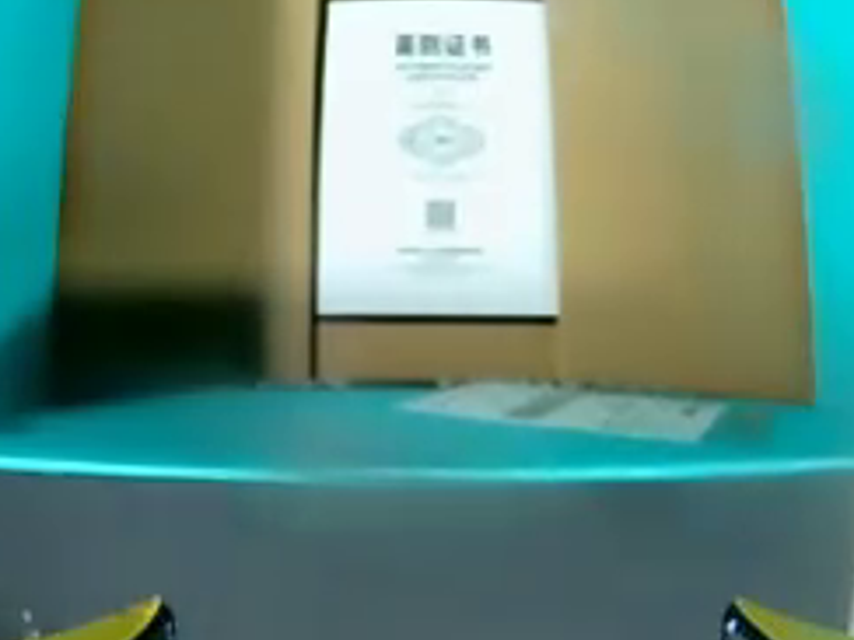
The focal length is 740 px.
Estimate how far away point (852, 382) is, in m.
0.310
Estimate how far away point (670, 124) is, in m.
0.343
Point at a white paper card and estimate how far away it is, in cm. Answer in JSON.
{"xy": [439, 229], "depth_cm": 34.6}
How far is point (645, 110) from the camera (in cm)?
34.3
